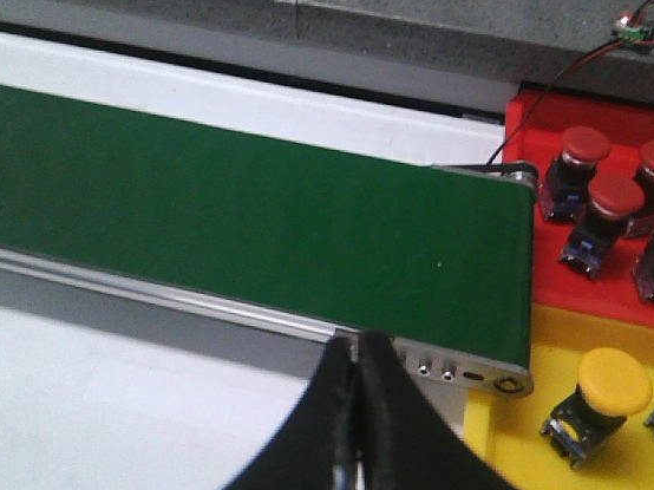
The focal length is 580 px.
**Question:** The yellow tray at pixel [634, 477] remains still. In the picture, must the yellow button at pixel [613, 381] travel down or up to get to it?
**Answer:** down

**Question:** The direction from the red button at pixel [584, 143] to the yellow button at pixel [613, 381] in the image: down or up?
**Answer:** down

**Question:** Estimate the width of the red button at pixel [584, 143]: is it above 0.07 metres? Return a boolean.
**Answer:** false

**Question:** Check this for me: is the yellow button at pixel [613, 381] narrower than 0.02 metres? Return a boolean.
**Answer:** false

**Question:** Which lateral direction should the yellow button at pixel [613, 381] be displaced in so that it is horizontally centred in the frame, the camera remaining stationary?
**Answer:** left

